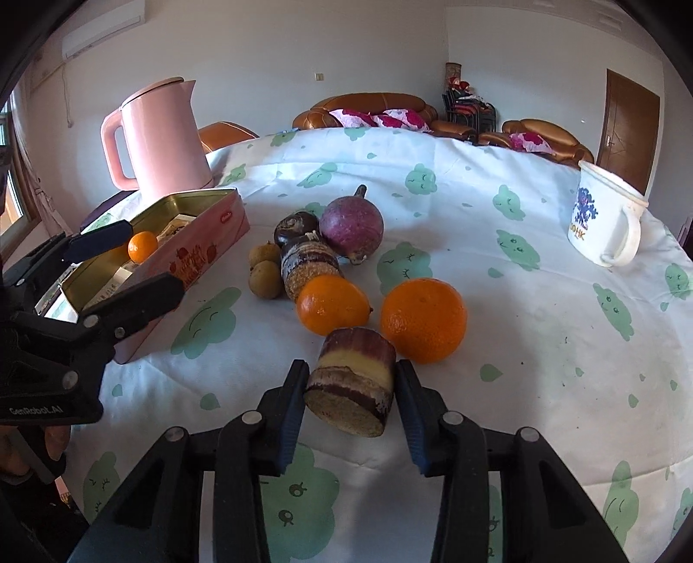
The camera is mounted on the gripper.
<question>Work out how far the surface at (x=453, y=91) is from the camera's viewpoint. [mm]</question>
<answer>2797 mm</answer>
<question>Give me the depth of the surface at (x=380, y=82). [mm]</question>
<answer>2509 mm</answer>
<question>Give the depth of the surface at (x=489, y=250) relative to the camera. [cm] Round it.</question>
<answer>21 cm</answer>
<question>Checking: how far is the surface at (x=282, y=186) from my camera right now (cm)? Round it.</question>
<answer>35 cm</answer>
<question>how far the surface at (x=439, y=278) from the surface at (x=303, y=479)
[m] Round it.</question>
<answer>0.16 m</answer>
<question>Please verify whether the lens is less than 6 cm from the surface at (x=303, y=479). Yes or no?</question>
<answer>No</answer>
